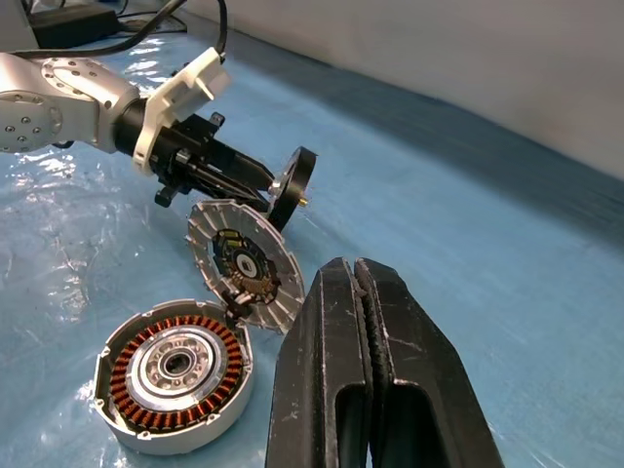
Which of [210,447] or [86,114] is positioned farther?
[86,114]

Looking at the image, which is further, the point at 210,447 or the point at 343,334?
the point at 210,447

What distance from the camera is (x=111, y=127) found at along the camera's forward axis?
0.291 meters

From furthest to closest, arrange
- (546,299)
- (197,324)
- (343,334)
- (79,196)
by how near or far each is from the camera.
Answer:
1. (79,196)
2. (546,299)
3. (197,324)
4. (343,334)

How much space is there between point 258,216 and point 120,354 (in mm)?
132

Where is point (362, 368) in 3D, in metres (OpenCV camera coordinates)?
(0.009, 0.021, 0.062)

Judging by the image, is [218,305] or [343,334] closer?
[343,334]

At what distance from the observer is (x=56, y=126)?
0.898 feet

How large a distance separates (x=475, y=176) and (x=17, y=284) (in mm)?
510

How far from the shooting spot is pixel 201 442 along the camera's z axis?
219 millimetres

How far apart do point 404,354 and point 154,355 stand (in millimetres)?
217

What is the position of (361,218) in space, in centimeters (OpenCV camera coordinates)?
(6.0, -1.8, 41.7)

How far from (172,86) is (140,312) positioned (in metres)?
0.170

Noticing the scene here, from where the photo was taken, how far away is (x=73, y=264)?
13.05 inches

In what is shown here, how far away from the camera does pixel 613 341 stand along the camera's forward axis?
311 millimetres

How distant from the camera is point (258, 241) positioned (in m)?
0.212

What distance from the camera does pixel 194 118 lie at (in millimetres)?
296

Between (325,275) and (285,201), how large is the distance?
0.625 feet

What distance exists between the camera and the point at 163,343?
9.74 inches

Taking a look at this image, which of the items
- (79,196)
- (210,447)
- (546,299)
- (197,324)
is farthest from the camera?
(79,196)

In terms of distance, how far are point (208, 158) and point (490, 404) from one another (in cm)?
26.8

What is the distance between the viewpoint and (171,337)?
25.2 centimetres

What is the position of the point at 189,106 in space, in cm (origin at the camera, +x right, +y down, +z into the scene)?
(-8.3, -9.3, 27.6)
